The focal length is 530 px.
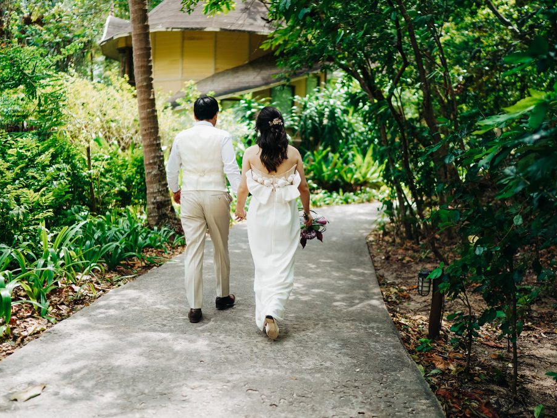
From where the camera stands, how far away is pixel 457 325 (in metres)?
3.96

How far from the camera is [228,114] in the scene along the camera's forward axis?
14776 mm

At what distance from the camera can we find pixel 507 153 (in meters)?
2.67

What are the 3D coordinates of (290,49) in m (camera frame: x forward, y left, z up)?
(8.43, -0.19, 2.53)

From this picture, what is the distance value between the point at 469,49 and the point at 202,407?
9.41m

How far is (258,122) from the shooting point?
4.66 metres

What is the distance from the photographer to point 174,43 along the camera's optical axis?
67.8 ft

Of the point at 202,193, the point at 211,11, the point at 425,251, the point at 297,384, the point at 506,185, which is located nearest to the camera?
the point at 506,185

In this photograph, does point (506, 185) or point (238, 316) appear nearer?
point (506, 185)

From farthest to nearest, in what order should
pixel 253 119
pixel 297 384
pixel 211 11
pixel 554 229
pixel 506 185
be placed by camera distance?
pixel 253 119, pixel 211 11, pixel 297 384, pixel 506 185, pixel 554 229

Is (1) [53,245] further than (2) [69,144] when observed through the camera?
No

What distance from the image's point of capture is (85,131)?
10.1m

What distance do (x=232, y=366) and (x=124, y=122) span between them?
29.3 ft

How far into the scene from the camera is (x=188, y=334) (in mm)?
4591

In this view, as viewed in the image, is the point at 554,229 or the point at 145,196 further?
the point at 145,196

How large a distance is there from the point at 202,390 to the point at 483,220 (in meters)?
2.21

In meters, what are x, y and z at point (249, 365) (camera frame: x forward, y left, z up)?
(3.98, 0.22, -1.18)

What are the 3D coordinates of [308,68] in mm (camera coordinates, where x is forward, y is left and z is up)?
(8986, -508, 2387)

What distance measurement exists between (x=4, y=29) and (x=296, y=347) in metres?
10.1

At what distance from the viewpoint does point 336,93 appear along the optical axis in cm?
1712

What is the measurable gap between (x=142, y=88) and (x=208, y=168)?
4100mm

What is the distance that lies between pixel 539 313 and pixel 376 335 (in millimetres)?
2721

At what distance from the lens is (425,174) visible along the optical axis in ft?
26.0
